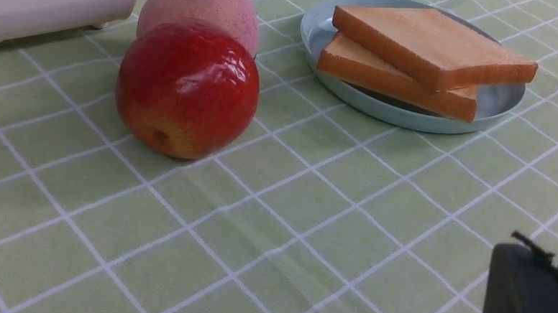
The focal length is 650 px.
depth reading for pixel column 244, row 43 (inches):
16.4
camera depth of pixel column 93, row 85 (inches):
16.5
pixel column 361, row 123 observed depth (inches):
17.6
